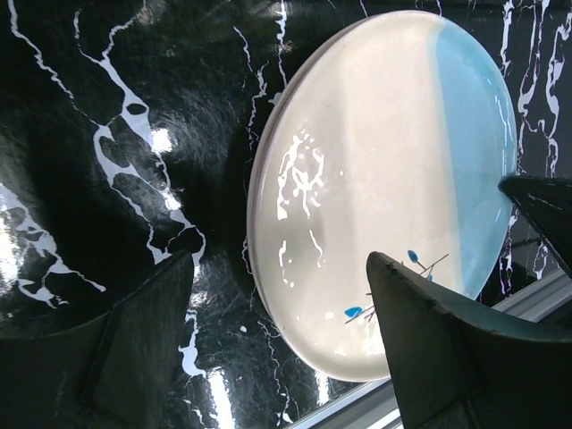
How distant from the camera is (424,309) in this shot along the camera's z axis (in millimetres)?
89

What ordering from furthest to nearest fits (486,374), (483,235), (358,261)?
1. (483,235)
2. (358,261)
3. (486,374)

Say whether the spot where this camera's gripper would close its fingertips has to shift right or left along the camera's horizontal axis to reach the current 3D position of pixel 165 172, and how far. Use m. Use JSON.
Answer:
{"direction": "left", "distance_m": 0.051}

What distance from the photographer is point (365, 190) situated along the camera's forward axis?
0.623 ft

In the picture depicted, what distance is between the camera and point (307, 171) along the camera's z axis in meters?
0.169

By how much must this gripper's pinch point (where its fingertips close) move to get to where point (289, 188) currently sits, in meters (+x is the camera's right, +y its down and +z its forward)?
(0.003, -0.033, 0.017)

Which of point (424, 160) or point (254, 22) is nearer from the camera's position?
point (254, 22)

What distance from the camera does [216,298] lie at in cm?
17.6

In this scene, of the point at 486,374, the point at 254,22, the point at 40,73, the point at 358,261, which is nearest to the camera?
the point at 486,374

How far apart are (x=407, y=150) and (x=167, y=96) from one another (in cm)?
13.1

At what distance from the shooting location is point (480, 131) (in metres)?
0.227

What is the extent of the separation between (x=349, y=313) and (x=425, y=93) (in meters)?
0.133

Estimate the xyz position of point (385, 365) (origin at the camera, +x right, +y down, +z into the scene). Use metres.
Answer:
(0.061, 0.092, 0.216)

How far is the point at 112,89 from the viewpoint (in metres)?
0.135

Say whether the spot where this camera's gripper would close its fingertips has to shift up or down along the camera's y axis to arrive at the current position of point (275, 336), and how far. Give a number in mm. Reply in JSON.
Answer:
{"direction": "down", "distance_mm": 49}

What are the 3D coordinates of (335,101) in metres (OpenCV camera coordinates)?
(0.023, -0.056, 0.167)

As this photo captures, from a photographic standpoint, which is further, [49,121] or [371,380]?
[371,380]

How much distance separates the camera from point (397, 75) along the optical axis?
18.2 cm

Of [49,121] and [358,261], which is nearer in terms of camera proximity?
[49,121]

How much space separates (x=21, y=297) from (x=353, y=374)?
0.553ft

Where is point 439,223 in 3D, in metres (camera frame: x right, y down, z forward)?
(0.099, 0.004, 0.226)

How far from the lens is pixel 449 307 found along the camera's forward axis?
88 mm

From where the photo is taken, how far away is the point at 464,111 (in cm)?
21.5

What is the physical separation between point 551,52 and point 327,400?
319 millimetres

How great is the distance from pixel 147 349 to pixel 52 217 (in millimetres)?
75

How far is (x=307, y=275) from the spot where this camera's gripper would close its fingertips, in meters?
0.037

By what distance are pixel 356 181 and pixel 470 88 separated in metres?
0.101
